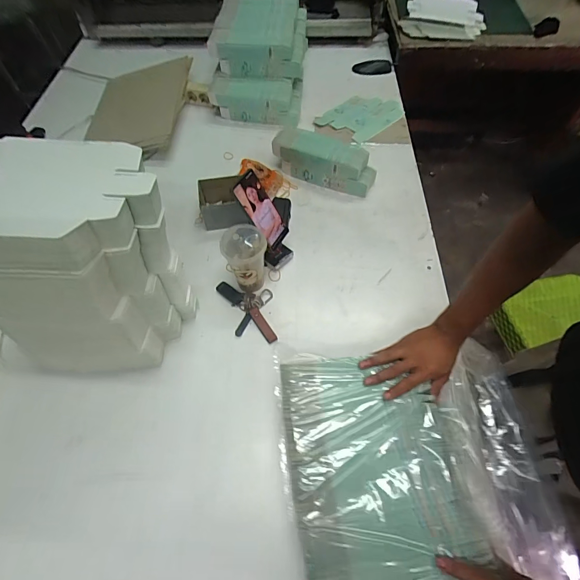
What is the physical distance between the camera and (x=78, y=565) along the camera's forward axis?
53.0 centimetres

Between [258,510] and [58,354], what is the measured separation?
42.5 cm

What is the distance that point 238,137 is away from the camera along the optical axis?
1050mm

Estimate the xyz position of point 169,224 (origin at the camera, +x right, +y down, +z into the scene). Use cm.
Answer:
(-28.9, -15.8, 85.1)

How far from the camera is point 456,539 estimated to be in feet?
1.54

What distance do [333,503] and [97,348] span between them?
44.2cm

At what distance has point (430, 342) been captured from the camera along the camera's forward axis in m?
0.57

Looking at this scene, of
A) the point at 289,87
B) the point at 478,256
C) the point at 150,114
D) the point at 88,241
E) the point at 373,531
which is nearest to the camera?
the point at 88,241

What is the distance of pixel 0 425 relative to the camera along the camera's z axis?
0.65m

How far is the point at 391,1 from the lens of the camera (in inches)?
50.71

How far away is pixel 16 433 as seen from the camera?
25.29 inches

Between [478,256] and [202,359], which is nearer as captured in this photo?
[202,359]

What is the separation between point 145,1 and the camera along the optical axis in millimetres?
1315

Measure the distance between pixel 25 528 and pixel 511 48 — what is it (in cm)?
179.1

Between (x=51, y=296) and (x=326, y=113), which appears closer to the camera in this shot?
(x=51, y=296)

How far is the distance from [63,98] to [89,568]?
52.57 inches

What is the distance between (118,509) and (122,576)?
0.09m

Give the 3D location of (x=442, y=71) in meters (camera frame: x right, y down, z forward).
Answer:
(0.515, -0.738, 1.196)

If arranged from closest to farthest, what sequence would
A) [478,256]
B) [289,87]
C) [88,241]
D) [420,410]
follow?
[88,241]
[420,410]
[289,87]
[478,256]

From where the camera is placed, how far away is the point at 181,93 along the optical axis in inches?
46.55

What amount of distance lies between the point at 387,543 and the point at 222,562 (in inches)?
9.73

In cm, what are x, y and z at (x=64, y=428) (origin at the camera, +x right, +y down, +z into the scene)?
(-41.2, 25.2, 64.6)

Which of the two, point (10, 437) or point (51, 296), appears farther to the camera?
point (10, 437)
